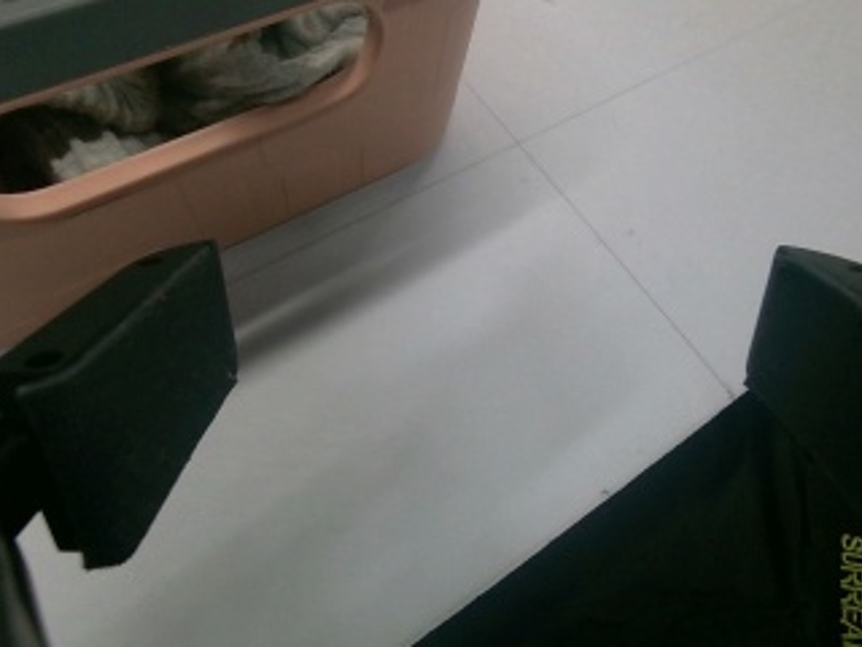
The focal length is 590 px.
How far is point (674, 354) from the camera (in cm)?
17.3
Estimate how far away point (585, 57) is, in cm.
22.1
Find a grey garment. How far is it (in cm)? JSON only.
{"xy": [249, 74], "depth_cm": 11.7}
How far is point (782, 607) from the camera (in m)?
0.155
